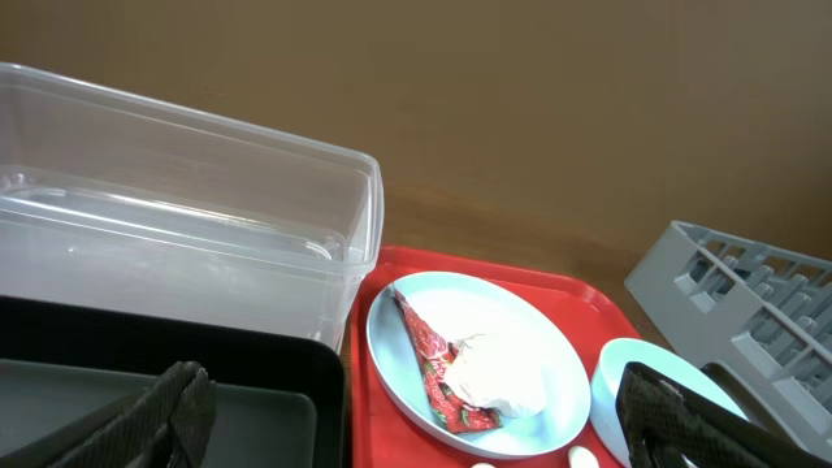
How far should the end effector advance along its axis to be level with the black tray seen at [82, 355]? 0.120 m
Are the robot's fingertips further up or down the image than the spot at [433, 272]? down
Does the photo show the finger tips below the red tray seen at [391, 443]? nope
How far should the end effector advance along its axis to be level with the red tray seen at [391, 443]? 0.112 m
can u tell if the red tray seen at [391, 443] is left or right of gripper left
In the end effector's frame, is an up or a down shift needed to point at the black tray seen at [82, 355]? down
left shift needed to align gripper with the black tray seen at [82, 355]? yep
